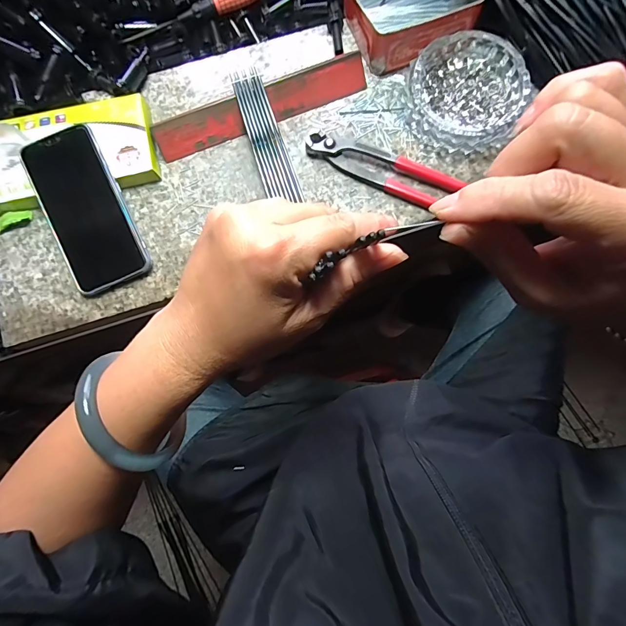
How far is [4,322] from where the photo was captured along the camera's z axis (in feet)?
1.220

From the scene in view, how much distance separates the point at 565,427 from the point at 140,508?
1.272 m

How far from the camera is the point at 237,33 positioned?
433 millimetres

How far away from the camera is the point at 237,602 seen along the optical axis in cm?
18.6

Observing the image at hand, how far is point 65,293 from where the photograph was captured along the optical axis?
376 mm

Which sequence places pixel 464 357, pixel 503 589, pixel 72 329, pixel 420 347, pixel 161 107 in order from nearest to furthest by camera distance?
pixel 503 589 < pixel 72 329 < pixel 161 107 < pixel 464 357 < pixel 420 347

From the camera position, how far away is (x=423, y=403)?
416mm

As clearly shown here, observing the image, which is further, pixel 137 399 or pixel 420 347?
pixel 420 347

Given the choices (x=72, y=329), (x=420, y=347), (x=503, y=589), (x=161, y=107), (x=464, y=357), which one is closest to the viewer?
(x=503, y=589)

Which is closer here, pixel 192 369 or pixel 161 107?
pixel 192 369

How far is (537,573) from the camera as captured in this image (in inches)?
7.22

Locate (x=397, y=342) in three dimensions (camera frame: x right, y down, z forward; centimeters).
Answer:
(24.6, 8.6, 108.5)

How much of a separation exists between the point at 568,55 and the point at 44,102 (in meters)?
0.531

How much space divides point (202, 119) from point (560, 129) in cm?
35.8

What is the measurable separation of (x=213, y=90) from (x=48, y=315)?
0.297 meters

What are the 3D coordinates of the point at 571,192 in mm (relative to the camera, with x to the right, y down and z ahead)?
(88, -41, 127)

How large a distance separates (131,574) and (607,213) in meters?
0.294

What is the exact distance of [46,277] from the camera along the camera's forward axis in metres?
0.381

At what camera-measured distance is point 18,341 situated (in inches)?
14.65

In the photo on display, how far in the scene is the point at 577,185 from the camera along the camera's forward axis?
0.127 metres

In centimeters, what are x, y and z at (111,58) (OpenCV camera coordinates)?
(-22.5, -28.3, 41.6)

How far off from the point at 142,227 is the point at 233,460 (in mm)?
287

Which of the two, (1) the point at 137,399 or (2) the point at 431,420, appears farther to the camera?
(2) the point at 431,420
